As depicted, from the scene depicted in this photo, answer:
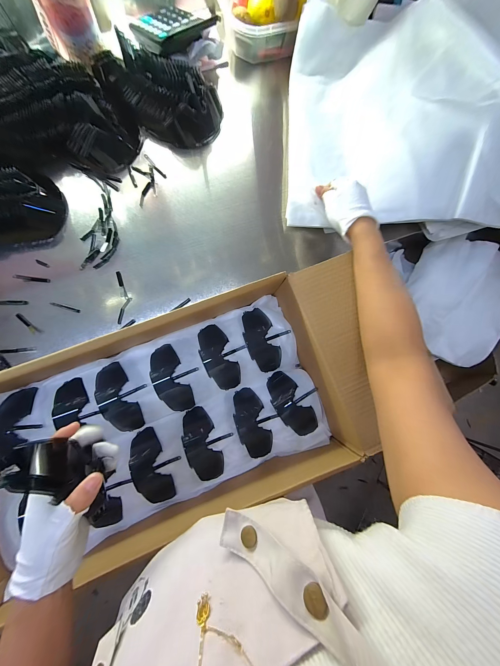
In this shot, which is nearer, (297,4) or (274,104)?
(297,4)

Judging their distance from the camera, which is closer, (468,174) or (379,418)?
(379,418)

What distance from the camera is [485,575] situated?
0.13 metres

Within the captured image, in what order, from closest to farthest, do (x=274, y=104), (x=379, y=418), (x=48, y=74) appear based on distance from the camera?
(x=379, y=418)
(x=48, y=74)
(x=274, y=104)

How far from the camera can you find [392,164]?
43.8cm

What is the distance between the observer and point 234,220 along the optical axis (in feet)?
1.55

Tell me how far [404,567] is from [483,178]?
0.59m

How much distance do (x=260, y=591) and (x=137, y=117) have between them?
2.377 ft

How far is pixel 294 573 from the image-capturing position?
169mm

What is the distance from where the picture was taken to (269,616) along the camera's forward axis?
16.9 cm

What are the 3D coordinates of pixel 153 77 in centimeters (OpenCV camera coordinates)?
(-17.9, -47.5, 45.4)

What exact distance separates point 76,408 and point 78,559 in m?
0.23

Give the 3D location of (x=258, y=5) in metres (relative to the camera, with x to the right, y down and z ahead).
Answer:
(0.017, -0.630, 0.471)

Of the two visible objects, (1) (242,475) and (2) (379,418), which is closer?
(2) (379,418)

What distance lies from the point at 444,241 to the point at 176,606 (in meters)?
0.80

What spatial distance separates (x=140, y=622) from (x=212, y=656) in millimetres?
84

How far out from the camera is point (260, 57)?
0.52m

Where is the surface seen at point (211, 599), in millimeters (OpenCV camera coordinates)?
(-30, 209, 191)

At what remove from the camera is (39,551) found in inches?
8.93

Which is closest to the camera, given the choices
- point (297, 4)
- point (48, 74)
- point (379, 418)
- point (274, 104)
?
point (379, 418)

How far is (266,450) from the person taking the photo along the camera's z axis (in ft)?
1.56

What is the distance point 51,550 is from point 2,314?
0.37m

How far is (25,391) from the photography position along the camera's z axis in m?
0.46
